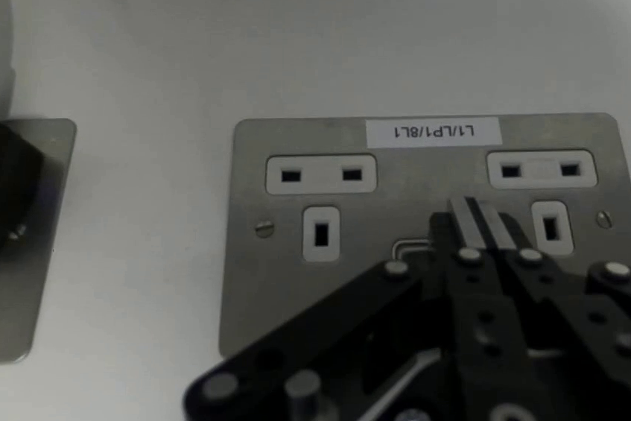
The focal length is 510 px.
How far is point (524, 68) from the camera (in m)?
0.206
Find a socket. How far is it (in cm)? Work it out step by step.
Location: (407, 208)
Opposite edges: (227, 240), (626, 161)
Span in the image = √((626 - 227)² + (240 - 161)²) = 407 px
Real span ≈ 14.9 cm
Distance from the camera = focal length · real span / span in the image = 510 · 14.9 / 407 = 18.7 cm
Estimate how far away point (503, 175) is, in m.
0.188
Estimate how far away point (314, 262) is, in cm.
17.5
